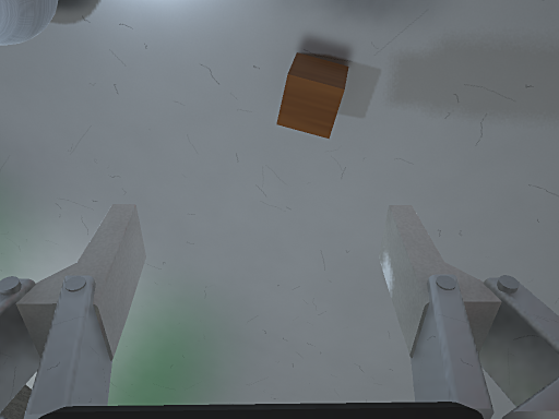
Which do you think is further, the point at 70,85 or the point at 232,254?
the point at 232,254

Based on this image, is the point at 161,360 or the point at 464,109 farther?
the point at 161,360

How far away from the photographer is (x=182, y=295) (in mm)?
383

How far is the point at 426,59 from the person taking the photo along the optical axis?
0.226 m

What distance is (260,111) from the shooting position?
0.857ft

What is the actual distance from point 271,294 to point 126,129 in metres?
0.165

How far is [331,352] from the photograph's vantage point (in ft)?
1.298

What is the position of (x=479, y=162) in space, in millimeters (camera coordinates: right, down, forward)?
(112, -26, 256)

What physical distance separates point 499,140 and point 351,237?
109 mm

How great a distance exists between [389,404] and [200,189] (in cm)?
25.1

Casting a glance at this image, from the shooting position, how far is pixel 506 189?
263 millimetres

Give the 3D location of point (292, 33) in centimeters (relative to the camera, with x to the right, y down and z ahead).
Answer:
(0.6, -8.8, 23.0)

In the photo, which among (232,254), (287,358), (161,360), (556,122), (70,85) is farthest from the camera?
(161,360)

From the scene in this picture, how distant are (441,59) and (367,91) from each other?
0.039 m

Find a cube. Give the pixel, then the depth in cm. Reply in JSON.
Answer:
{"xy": [312, 95], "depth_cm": 21.9}

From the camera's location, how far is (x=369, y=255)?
0.316 metres

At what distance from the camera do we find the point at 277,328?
388 mm

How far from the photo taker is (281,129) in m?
0.266
